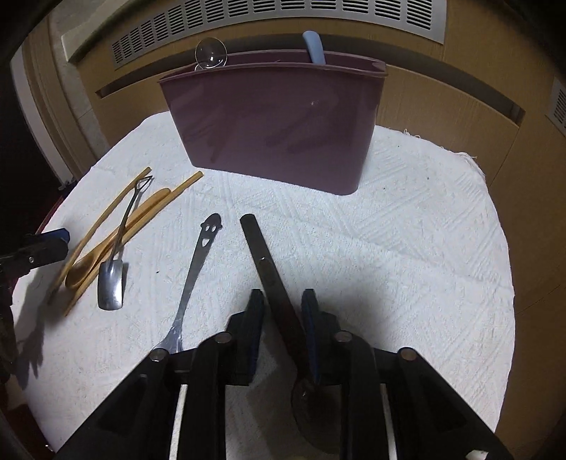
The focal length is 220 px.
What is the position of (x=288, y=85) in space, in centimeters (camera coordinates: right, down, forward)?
(0.4, -9.6, 11.1)

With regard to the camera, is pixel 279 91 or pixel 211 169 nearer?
pixel 279 91

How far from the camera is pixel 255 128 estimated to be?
0.149 m

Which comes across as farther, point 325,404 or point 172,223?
point 172,223

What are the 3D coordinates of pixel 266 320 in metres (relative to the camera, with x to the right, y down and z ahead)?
(-0.008, 0.047, 0.120)

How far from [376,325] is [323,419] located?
63mm

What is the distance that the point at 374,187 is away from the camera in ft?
0.583

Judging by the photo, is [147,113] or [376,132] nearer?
[376,132]

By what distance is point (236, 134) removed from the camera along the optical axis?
6.29 inches

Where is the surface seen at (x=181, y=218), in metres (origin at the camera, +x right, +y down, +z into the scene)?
(-0.085, -0.018, 0.171)

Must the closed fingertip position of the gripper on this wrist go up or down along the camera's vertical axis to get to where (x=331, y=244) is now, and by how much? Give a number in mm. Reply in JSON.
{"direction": "up", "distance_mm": 33}

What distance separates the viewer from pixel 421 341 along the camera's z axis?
0.337ft

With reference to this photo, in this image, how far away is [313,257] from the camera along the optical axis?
0.469 feet

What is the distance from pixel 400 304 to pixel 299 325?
66 millimetres

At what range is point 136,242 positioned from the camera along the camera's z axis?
16.1 cm

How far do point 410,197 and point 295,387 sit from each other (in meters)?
0.174

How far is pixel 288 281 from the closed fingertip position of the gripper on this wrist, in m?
0.012

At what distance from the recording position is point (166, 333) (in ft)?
0.386

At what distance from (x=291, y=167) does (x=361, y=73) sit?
95 millimetres

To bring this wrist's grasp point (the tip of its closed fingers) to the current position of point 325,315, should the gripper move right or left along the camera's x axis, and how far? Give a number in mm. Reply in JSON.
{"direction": "right", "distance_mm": 20}

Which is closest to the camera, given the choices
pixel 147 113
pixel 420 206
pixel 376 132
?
pixel 420 206

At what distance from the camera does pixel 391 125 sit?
0.242 metres

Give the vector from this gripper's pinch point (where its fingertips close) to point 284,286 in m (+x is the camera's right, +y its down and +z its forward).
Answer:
(0.001, -0.008, 0.004)

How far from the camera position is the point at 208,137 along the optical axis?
17.2 centimetres

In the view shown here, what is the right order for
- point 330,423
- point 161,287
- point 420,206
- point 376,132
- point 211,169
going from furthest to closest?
point 376,132, point 211,169, point 420,206, point 161,287, point 330,423

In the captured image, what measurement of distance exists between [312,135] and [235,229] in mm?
89

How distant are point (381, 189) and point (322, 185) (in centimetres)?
5.5
